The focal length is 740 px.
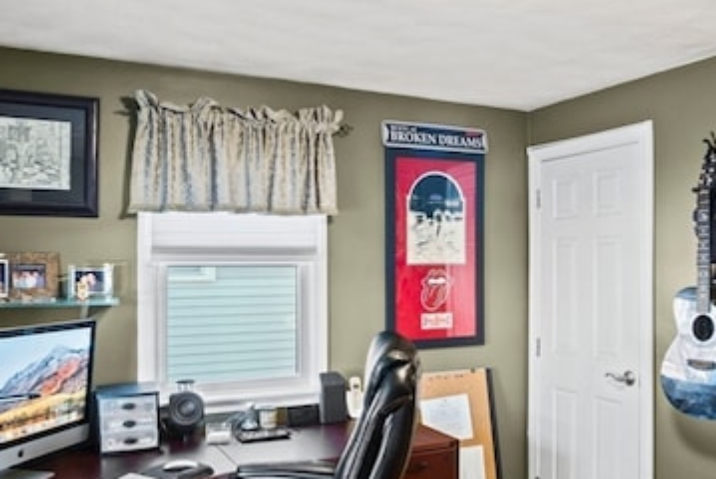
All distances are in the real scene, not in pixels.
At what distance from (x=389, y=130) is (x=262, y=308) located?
1.08m

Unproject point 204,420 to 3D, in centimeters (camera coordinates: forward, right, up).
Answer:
(317, -64, -76)

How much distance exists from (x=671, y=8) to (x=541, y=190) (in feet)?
5.45

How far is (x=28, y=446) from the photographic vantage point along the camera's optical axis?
2.55m

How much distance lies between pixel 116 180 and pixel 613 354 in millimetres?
2375

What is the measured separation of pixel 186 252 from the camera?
10.8ft

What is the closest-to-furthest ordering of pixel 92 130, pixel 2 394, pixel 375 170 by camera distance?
pixel 2 394 → pixel 92 130 → pixel 375 170

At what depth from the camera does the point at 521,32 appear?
2.63 m

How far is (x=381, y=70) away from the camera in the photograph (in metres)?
3.21

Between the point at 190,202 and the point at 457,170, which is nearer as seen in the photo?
the point at 190,202

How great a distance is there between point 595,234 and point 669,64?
892 mm

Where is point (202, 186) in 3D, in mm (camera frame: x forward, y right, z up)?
(3218, -669, 231)

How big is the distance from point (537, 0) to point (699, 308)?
1372 millimetres

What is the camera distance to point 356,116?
3605 millimetres

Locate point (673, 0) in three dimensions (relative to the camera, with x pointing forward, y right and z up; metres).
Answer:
(2.24, 0.99, 0.75)

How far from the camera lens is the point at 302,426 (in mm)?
3242

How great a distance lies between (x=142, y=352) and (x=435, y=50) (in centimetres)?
175

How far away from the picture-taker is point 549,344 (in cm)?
386

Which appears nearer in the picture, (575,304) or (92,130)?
(92,130)

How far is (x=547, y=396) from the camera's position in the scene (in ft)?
12.7

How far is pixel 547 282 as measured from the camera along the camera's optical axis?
387 centimetres

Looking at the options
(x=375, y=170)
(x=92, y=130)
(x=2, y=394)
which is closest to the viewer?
(x=2, y=394)
